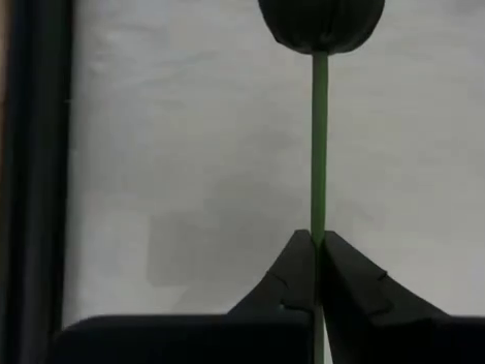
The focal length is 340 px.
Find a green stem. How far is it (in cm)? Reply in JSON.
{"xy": [321, 73], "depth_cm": 9.1}
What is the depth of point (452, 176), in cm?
19.3
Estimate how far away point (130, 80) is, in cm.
17.5
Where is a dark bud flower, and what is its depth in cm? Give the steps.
Pixel: (328, 26)
Endpoints: (268, 27), (375, 27)
Size in the image = 375 − 268 = 107 px
True size ≈ 2.8 cm
Depth = focal length × true size / size in the image = 340 × 2.8 / 107 = 8.9 cm
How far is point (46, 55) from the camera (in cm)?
16.3
